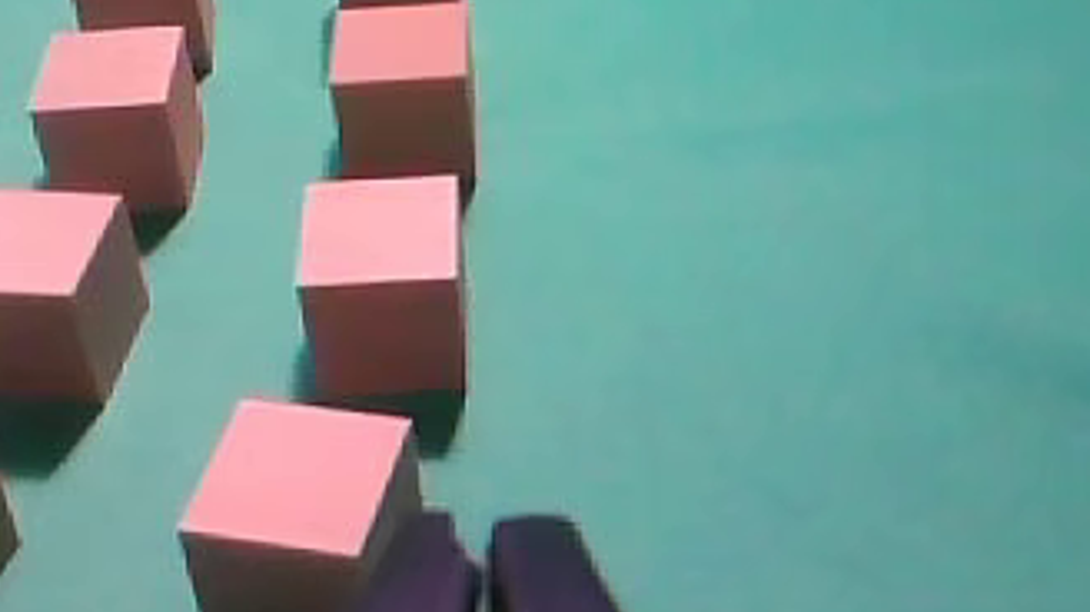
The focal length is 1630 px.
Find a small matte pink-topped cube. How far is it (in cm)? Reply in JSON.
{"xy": [34, 287], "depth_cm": 30.2}
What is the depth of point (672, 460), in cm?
30.0
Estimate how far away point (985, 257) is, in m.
0.34
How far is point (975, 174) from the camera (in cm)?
36.1
